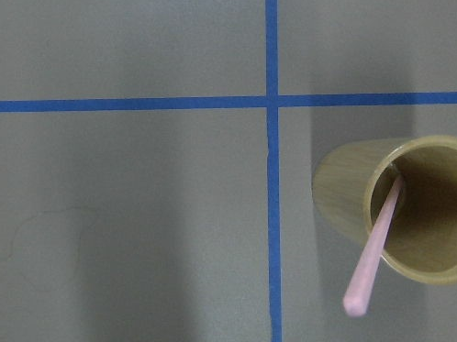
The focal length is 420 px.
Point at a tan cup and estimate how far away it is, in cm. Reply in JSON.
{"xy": [440, 236], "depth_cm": 27.2}
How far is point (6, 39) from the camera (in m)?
0.37
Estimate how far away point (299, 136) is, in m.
0.36
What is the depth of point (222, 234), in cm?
35.7
